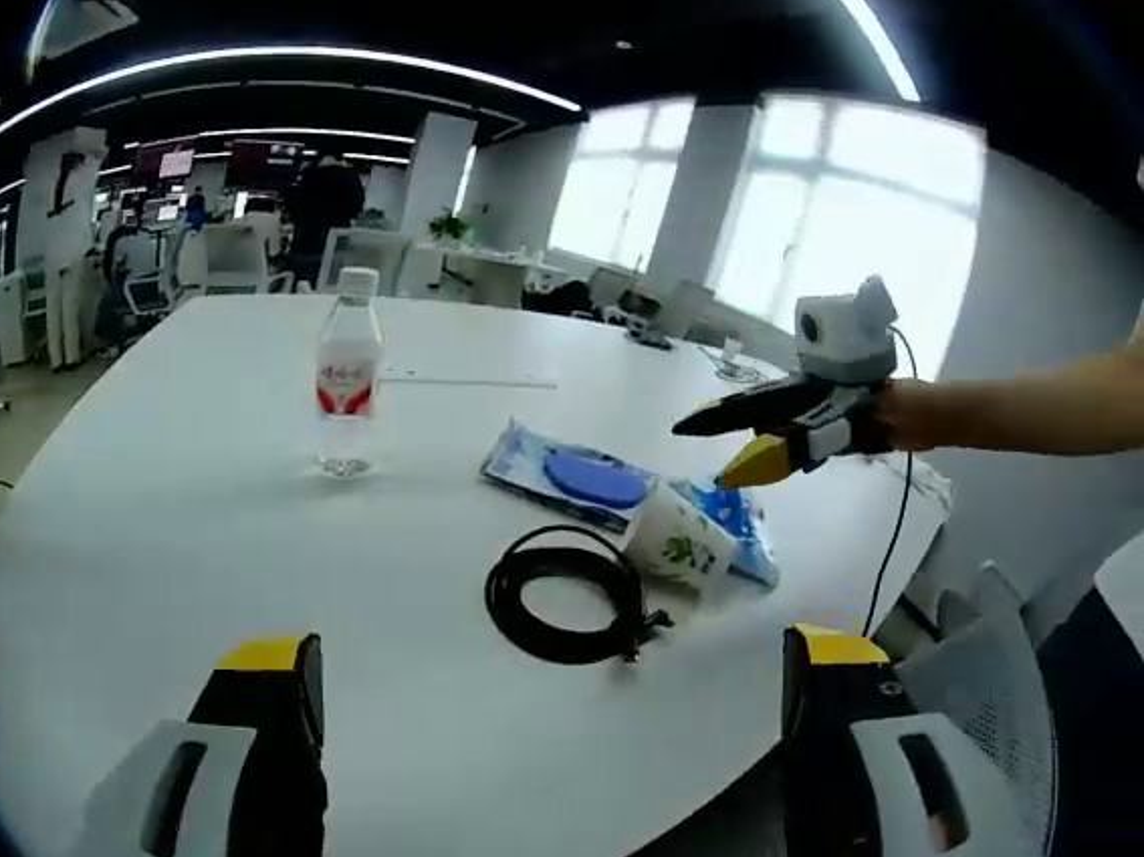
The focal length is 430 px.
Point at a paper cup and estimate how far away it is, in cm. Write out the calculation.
Position in the image: (674, 543)
Edges: (652, 574), (702, 513)
Span in pixels = √((702 − 652)² + (574 − 513)²) = 79 px
Real span ≈ 6.1 cm
Distance from the camera = focal length × real span ÷ span in pixels = 430 × 6.1 ÷ 79 = 33.2 cm
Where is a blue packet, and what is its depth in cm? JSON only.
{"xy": [733, 509], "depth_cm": 41.7}
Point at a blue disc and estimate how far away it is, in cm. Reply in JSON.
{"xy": [586, 478], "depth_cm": 42.7}
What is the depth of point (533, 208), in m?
4.610
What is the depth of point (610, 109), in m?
3.306
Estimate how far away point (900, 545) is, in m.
0.510
